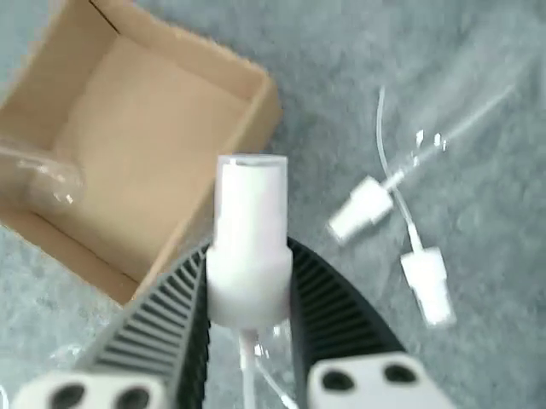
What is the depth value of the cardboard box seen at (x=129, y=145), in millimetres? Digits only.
340

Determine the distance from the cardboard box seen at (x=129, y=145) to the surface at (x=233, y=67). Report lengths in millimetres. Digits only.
126

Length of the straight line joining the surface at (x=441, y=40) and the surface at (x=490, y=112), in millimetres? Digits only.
71

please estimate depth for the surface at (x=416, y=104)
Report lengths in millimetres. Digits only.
299

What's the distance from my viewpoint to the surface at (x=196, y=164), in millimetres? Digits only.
326

